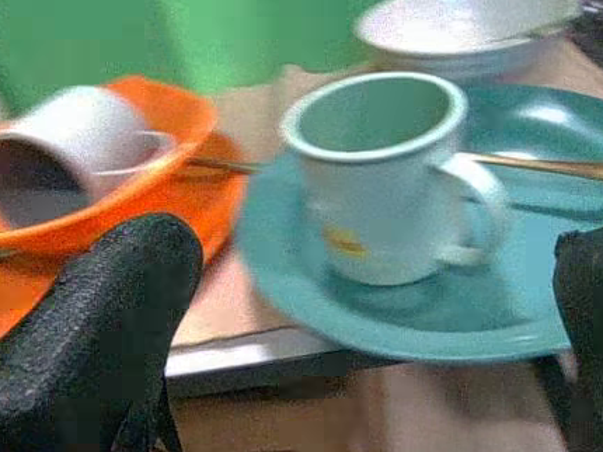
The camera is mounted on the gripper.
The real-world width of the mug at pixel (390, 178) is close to 72 millimetres.
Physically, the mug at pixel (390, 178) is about 103 millimetres in length.
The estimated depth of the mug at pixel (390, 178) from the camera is 236 millimetres.
